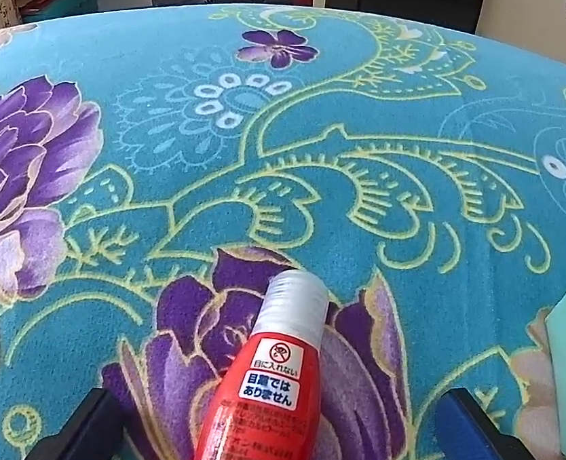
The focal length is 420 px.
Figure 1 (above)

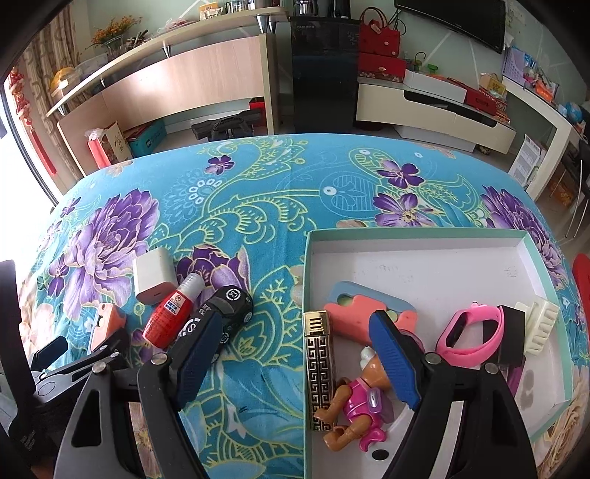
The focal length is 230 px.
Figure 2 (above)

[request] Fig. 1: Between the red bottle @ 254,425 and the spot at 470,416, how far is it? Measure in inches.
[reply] 2.1 inches
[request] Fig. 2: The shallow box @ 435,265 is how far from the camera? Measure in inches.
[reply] 7.5 inches
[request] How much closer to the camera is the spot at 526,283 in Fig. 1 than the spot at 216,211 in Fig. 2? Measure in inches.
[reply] 4.3 inches
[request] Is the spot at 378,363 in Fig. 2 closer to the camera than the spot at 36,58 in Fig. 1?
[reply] yes
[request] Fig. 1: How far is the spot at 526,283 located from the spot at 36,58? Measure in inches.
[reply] 12.5 inches
